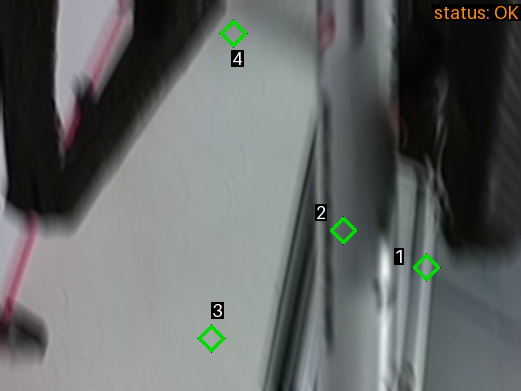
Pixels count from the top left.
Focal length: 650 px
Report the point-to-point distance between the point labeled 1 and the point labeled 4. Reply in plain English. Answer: Straight line: 249 mm.
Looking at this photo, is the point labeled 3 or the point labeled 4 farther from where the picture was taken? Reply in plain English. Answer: The point labeled 4 is the more distant one.
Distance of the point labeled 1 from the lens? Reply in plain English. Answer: It's 478 mm away.
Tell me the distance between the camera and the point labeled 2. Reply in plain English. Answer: That's 78 mm.
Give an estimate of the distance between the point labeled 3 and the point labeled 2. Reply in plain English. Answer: I'd say 337 mm.
